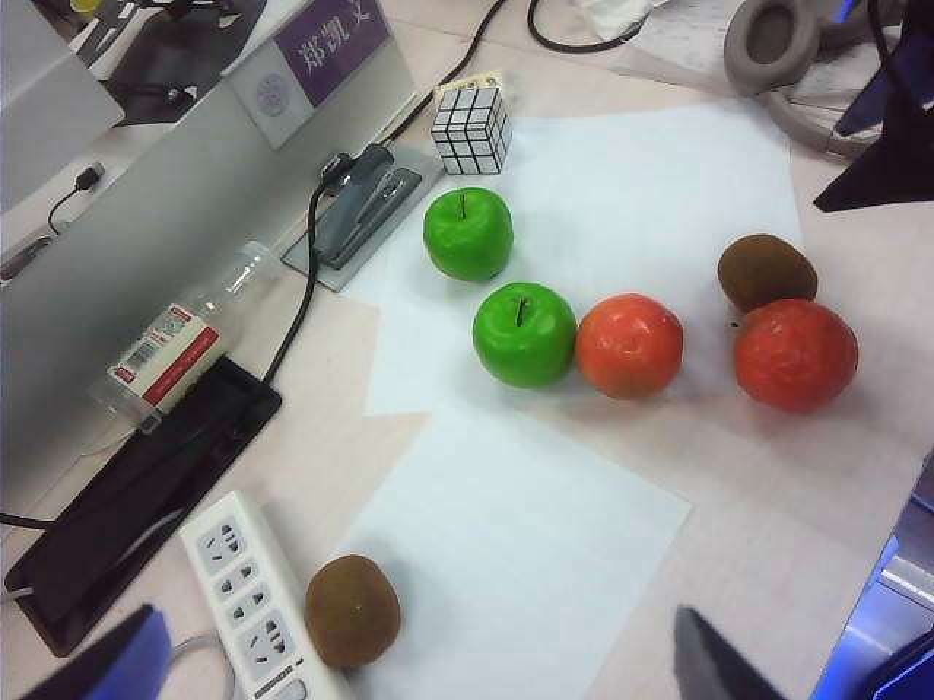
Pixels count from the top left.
The distance from the camera to the stapler is 65 cm.
The width of the orange is 7 cm.
In camera coordinates, the orange has a depth of 45 cm.
Straight-line distance, the frosted divider seen at (162, 232) to the power strip seen at (247, 589): 33 cm.
